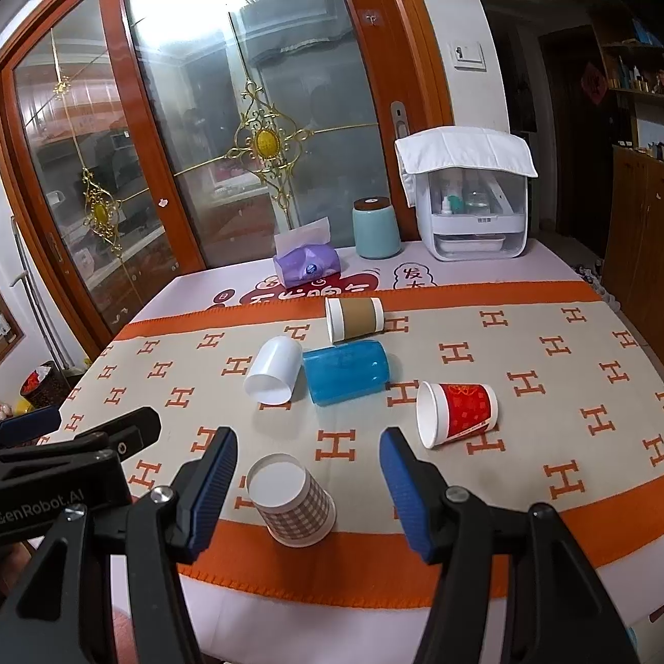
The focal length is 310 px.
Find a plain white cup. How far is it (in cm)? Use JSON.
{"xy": [271, 377], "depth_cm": 38.5}
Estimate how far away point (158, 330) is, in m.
0.678
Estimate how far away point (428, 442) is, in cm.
31.2
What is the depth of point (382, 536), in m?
0.252
